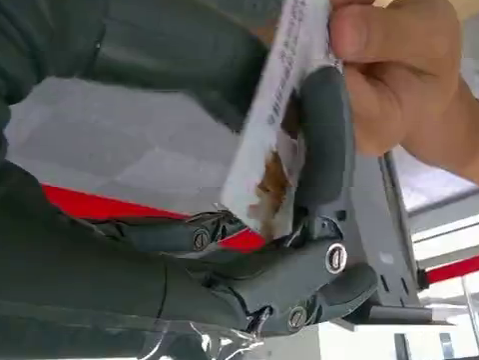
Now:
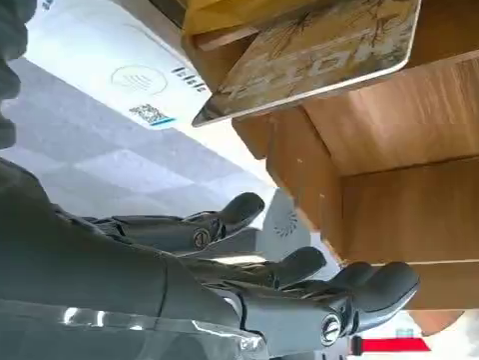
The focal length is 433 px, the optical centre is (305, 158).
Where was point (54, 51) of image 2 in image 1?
out of view
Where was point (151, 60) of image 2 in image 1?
out of view
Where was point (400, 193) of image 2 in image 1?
out of view
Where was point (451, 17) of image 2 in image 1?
out of view
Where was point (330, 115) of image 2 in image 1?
out of view
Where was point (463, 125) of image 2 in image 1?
out of view
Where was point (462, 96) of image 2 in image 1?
out of view
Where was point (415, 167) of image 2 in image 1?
out of view
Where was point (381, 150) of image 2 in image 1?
out of view
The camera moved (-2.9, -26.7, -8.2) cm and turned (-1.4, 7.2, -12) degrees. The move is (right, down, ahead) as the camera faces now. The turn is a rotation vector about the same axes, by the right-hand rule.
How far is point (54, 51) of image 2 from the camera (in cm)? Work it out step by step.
Match in image 1: out of view, so can't triangulate
Depth ≈ 23.5 cm
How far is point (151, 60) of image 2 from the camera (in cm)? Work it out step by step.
Match in image 1: out of view, so can't triangulate
Depth ≈ 23.8 cm
